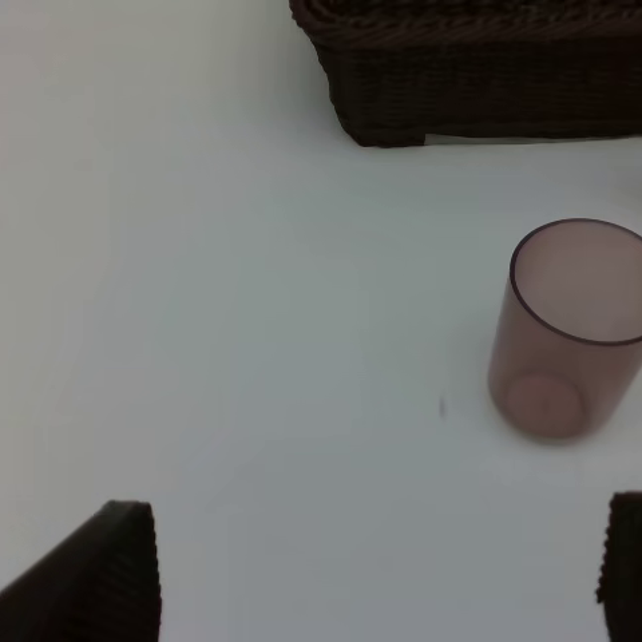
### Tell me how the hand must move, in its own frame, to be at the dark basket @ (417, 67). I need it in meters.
right: 0.033, up: 0.030, forward: 0.386

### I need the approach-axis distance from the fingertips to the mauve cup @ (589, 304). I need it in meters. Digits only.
0.248

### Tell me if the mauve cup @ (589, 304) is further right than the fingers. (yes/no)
yes

